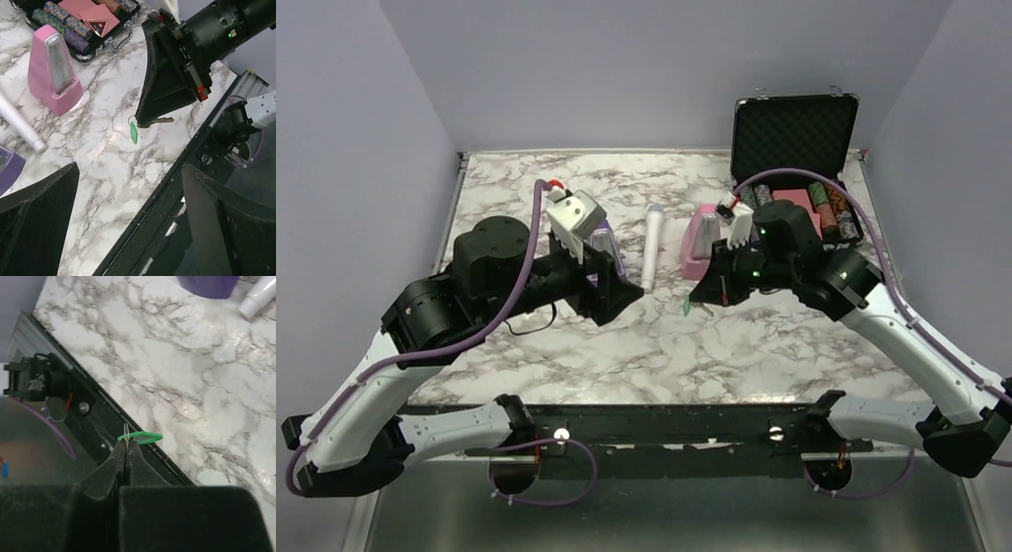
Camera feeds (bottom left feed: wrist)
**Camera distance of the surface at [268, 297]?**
30.6 cm.

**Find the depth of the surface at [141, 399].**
45.1 cm.

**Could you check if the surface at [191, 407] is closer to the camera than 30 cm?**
No.

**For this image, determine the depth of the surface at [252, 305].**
31.4 cm.

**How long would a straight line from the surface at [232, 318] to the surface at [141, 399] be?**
21.2 cm.

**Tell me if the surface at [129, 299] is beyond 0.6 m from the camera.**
No.

